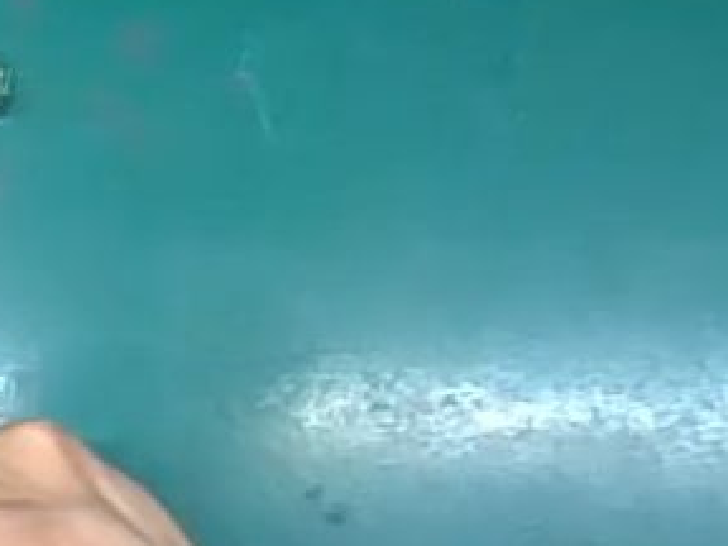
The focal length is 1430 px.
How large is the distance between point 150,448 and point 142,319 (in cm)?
2.9

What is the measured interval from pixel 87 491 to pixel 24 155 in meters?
0.099

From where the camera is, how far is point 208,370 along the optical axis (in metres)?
0.322

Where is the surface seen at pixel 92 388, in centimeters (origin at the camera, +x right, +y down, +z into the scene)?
(-6.0, 2.5, 31.3)

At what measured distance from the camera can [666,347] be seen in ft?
1.137

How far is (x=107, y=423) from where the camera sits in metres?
0.312

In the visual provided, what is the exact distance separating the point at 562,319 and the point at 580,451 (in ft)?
0.100

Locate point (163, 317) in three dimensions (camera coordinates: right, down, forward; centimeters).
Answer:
(-4.5, 1.0, 32.1)

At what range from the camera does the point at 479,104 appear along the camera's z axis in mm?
341

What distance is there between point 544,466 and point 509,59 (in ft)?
0.310

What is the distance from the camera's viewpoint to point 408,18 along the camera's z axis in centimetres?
33.9

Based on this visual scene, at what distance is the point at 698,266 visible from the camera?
1.143 ft

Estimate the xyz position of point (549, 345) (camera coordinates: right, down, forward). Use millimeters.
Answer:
(42, 17, 339)

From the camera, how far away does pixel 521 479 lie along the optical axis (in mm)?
334

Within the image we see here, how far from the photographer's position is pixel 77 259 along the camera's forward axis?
1.040 ft

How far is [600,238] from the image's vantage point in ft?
1.130

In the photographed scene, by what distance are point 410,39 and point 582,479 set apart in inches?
4.28

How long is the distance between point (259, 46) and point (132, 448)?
9.6cm
